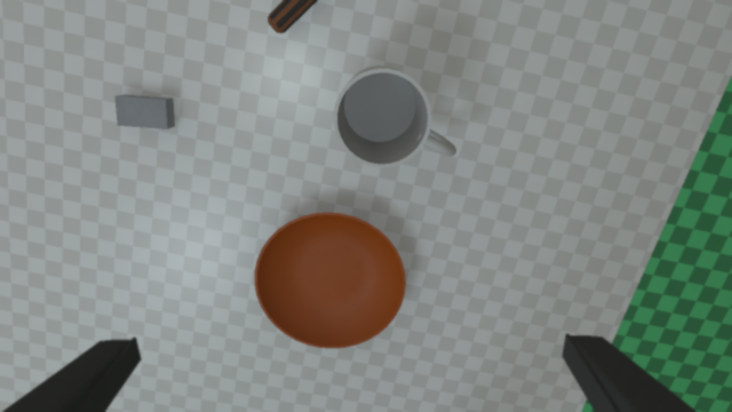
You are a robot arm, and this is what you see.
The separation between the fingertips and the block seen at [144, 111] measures 42 cm.
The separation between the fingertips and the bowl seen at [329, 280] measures 41 cm.
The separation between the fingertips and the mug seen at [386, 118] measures 37 cm.
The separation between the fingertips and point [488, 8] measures 41 cm.
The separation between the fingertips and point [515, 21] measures 41 cm.
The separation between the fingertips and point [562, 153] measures 43 cm.
